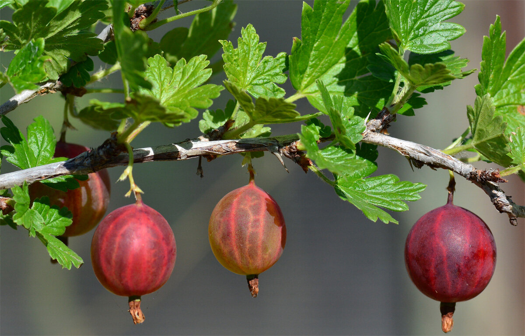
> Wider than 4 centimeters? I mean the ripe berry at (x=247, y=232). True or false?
False.
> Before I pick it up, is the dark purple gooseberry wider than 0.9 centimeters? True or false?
True.
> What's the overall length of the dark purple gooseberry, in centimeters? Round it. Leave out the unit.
3
